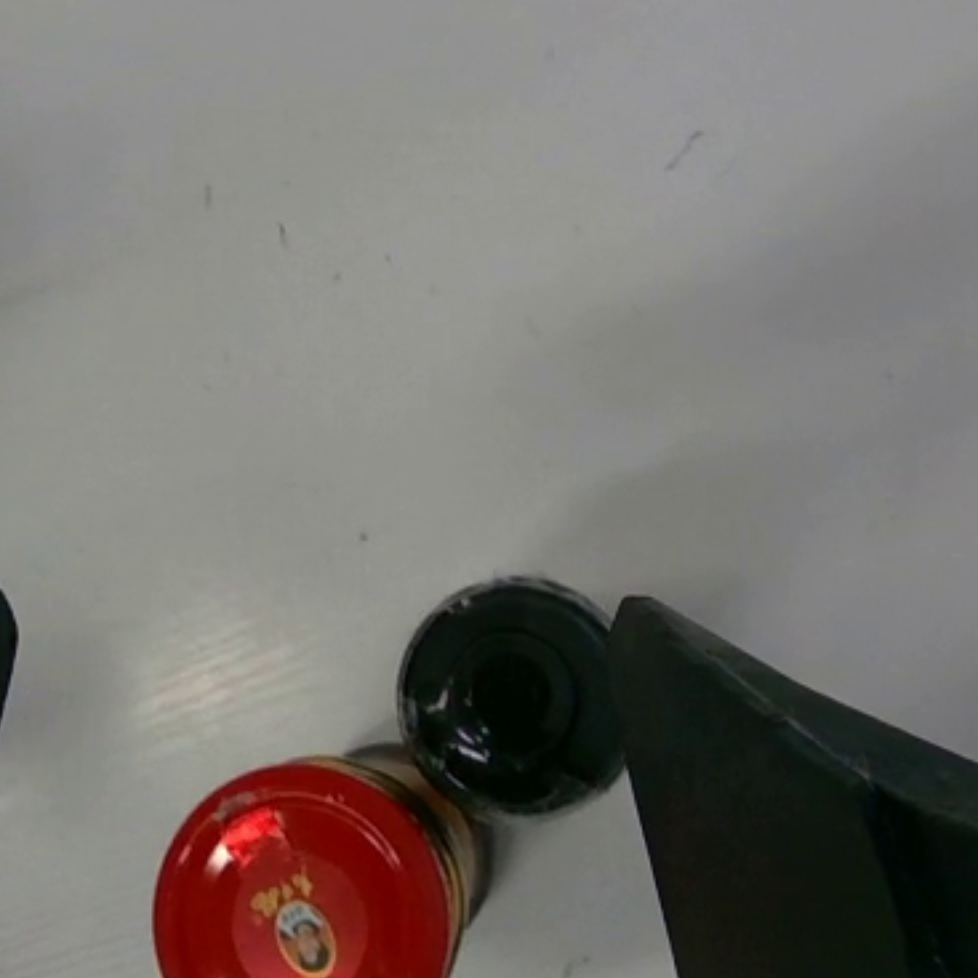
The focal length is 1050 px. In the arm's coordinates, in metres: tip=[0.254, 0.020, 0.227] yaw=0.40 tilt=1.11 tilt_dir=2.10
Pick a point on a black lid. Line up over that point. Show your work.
Black lid: at (510, 720)
Where the gripper would land: (436, 660)
Gap right in the image ≈ 0.017 m
Gap up in the image ≈ -0.014 m
Image right, in the arm's axes = (cos(yaw), sin(yaw)) = (cos(0.40), sin(0.40)) = (0.921, 0.389)
Image up, in the arm's axes = (-sin(yaw), cos(yaw)) = (-0.389, 0.921)
Move = gap right · image right + gap up · image up = 0.017 · (0.921, 0.389) + (-0.014) · (-0.389, 0.921) = (0.021, -0.006) m
Target = tip + move = (0.254, 0.020) + (0.021, -0.006) = (0.275, 0.014) m
Length of the move = √(0.021² + (-0.006)²) = 0.022 m
Lined up before the move (within 0.02 m)? 0.022 ≥ 0.02, so no
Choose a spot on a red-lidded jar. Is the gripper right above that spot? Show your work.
Red-lidded jar: at (326, 880)
Where the gripper would land: (436, 660)
Gap right in the image ≈ -0.020 m
Gap up in the image ≈ -0.047 m
Image right, in the arm's axes = (cos(yaw), sin(yaw)) = (cos(0.40), sin(0.40)) = (0.921, 0.389)
Image up, in the arm's axes = (-sin(yaw), cos(yaw)) = (-0.389, 0.921)
Move = gap right · image right + gap up · image up = -0.020 · (0.921, 0.389) + (-0.047) · (-0.389, 0.921) = (0.000, -0.051) m
Target = tip + move = (0.254, 0.020) + (0.000, -0.051) = (0.254, -0.031) m
Length of the move = √(0.000² + (-0.051)²) = 0.051 m
Lined up (within 0.02 m)? 0.051 ≥ 0.02, so no
